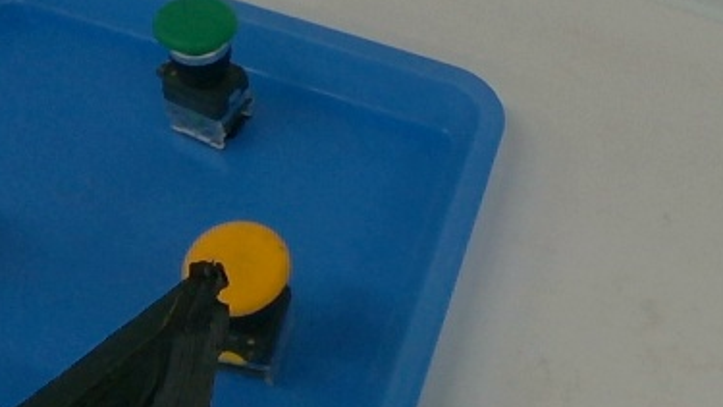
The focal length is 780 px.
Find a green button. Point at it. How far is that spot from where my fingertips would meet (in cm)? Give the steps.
Where the fingertips would meet: at (538, 306), depth ≈ 10.1 cm
Green button: at (197, 27), depth ≈ 35.2 cm
Ahead = object depth − fingertip depth = 35.2 − 10.1 = 25.1 cm
Right of the fingertips ≈ -13.3 cm
Down from the fingertips ≈ -7.0 cm
Distance = √(ahead² + right² + down²) = √(25.1² + (-13.3)² + (-7.0)²) = 29.3 cm
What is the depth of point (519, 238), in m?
0.40
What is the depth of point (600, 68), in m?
0.49
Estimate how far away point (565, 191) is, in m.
0.42
